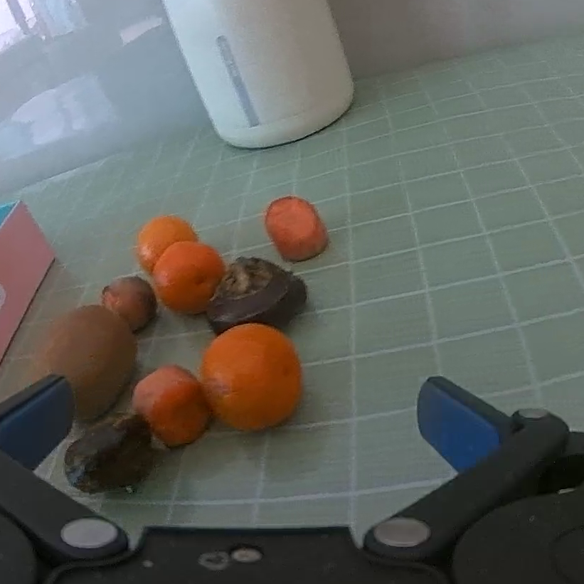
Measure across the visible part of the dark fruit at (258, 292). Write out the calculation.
Actual span ≈ 4.4 cm
Edge pixels: (212, 297), (306, 287)
Span in pixels = sqrt((306 - 212)^2 + (297 - 287)^2) = 95 px
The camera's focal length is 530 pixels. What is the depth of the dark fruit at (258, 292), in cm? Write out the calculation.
Depth = focal length * actual span / span in pixels = 530 * 4.4 / 95 = 24.5 cm
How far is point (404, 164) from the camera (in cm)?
32.8
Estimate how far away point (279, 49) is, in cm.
36.8
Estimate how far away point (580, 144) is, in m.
0.276
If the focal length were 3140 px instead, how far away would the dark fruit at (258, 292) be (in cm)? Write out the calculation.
Depth = focal length * actual span / span in pixels = 3140 * 4.4 / 95 = 145.4 cm
